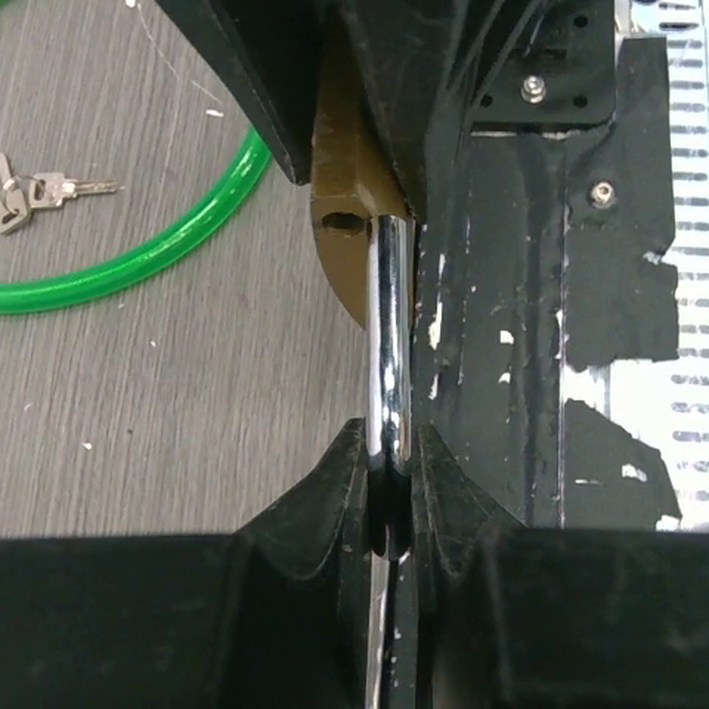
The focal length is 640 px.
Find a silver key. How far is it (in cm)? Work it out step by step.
Position in the image: (50, 188)
Opposite edges: (25, 191), (117, 191)
Size in pixels = 117 − 25 = 92 px
Physical size ≈ 4.2 cm
Distance from the camera = focal length × physical size ÷ size in pixels = 640 × 4.2 ÷ 92 = 29.2 cm
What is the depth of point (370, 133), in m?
0.12
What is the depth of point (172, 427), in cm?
26.0
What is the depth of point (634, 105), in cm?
27.1
